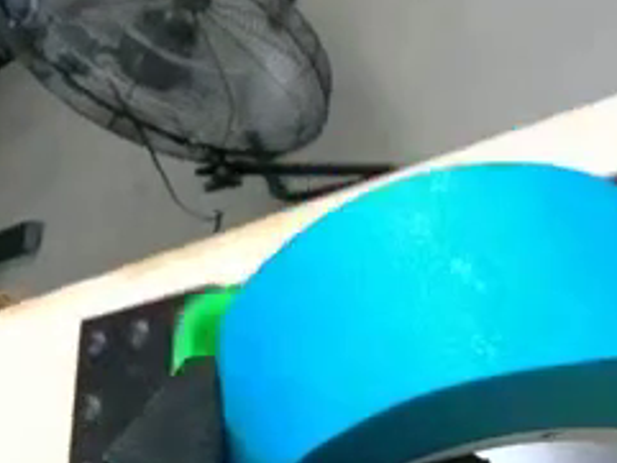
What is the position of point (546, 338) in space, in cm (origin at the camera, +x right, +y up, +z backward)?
(1.9, -0.9, -7.2)

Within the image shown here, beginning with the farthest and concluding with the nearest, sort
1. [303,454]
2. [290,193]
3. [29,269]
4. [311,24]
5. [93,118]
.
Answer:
[29,269] → [311,24] → [290,193] → [93,118] → [303,454]

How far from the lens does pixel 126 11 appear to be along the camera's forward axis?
1.312 m

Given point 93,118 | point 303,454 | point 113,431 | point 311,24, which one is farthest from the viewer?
point 311,24

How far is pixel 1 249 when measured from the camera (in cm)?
197.1

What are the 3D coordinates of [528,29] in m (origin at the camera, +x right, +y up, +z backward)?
(0.294, 0.275, -1.198)

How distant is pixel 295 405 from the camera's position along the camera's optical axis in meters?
0.075

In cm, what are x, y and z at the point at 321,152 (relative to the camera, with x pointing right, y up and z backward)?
(1.6, 12.8, -137.4)

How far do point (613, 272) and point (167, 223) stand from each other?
151.9 cm

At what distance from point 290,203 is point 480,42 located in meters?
0.358

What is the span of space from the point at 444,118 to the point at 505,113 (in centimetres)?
9.7

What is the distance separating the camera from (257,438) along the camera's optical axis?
7.7 cm

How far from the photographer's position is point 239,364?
0.086 m

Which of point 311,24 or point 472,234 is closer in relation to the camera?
point 472,234

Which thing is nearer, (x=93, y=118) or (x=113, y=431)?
(x=113, y=431)

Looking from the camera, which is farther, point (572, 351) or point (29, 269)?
point (29, 269)

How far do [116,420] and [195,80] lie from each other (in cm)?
105.8

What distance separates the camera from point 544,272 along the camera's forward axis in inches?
3.02

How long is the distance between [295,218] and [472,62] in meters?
1.056

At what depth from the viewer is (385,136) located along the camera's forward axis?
130.6 centimetres

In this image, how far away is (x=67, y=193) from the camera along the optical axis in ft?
6.027

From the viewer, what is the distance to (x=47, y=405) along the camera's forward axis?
0.966 feet

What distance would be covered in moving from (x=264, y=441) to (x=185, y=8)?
136.3 centimetres
